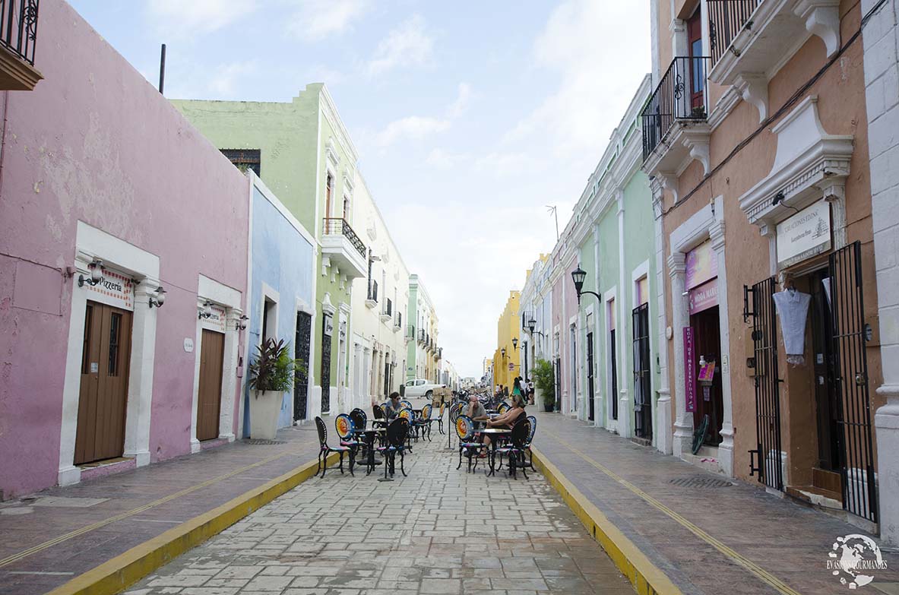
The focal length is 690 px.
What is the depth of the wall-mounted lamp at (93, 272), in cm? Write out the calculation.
Opposite edges: (101, 260), (79, 286)
True span ≈ 39.5 cm
Span in pixels = √((101 − 79)² + (286 − 260)²) = 34 px
Distance = focal length × true span / span in pixels = 690 × 39.5 / 34 = 801.6 cm
